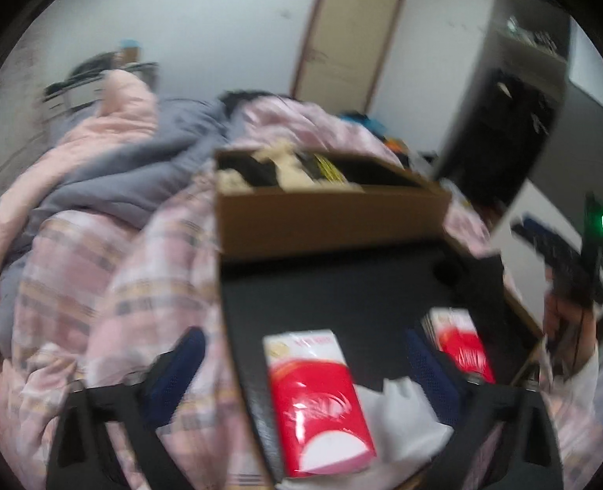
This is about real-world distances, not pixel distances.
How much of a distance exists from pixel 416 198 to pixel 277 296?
195mm

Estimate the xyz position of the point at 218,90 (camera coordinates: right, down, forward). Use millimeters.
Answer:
(-709, -1338, 1675)

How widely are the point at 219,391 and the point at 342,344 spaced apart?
0.110m

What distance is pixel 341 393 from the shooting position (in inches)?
4.97

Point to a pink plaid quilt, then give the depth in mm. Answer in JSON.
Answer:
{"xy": [118, 290], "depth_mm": 184}

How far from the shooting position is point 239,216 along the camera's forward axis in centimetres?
20.1

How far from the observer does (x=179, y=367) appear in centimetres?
7.4

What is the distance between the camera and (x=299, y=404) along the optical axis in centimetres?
11.8

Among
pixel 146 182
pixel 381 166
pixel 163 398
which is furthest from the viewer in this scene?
pixel 381 166

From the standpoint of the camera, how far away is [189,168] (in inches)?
14.48

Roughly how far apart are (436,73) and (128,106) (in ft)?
7.341

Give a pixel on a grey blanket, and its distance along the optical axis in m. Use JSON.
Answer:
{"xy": [118, 177], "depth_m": 0.254}

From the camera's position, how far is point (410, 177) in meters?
0.371

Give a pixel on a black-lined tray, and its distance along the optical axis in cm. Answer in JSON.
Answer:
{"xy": [341, 290], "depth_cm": 22.9}

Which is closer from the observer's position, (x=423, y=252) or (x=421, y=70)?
(x=423, y=252)

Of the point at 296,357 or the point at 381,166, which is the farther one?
the point at 381,166

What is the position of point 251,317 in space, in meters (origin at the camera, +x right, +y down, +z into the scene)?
(-0.042, 0.060, 0.192)

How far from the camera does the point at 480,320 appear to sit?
0.211m

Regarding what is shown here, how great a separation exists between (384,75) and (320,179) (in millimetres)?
2551

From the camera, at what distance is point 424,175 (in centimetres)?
141.2

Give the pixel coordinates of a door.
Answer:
[347, 45]
